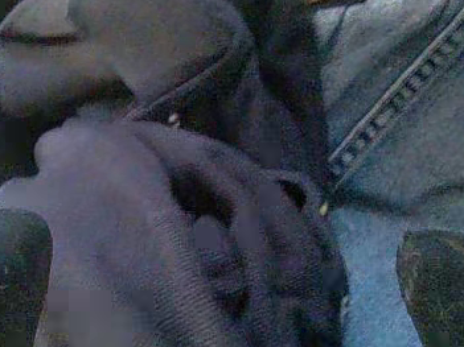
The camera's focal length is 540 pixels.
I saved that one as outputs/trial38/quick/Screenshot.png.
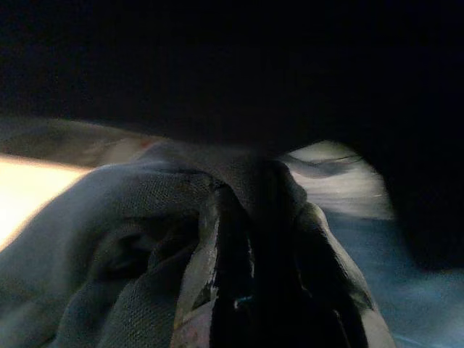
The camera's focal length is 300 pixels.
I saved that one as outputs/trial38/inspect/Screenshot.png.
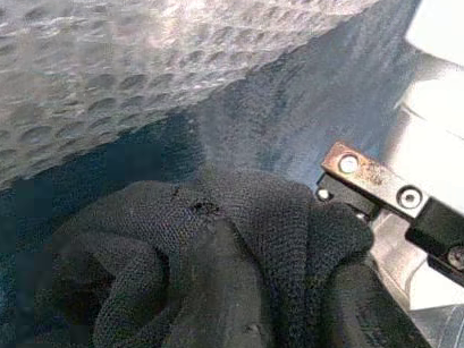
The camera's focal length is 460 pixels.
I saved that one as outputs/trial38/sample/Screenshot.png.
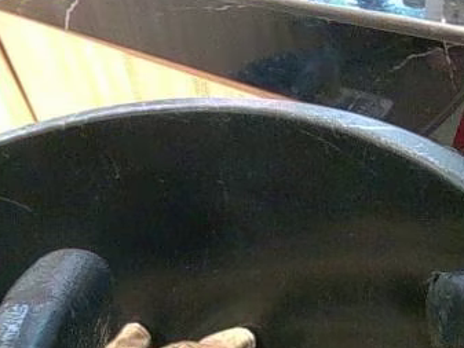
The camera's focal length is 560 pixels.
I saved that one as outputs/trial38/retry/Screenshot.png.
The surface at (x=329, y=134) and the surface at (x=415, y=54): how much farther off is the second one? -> That's about 9 in.
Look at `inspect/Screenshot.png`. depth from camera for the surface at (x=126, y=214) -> About 4 in from the camera.
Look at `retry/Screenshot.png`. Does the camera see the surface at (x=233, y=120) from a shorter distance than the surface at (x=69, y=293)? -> No.
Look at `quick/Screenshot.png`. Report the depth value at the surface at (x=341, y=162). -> Somewhere near 10 in.
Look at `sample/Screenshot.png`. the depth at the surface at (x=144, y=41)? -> The depth is 4 in.
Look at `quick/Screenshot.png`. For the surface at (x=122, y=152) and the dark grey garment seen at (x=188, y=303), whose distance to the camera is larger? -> The surface at (x=122, y=152), it's more distant.
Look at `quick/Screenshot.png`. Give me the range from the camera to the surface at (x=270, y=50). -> Roughly 9 in.
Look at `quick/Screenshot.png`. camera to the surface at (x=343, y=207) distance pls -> Roughly 11 in.
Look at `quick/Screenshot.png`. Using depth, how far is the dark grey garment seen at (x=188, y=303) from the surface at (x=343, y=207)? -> About 6 in.
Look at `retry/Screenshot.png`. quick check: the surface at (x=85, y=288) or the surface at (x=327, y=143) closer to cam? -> The surface at (x=85, y=288), it seems.
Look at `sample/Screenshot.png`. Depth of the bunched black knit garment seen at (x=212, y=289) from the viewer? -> The depth is 3 in.
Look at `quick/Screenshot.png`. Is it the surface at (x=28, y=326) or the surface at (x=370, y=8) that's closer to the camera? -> Should be the surface at (x=28, y=326).
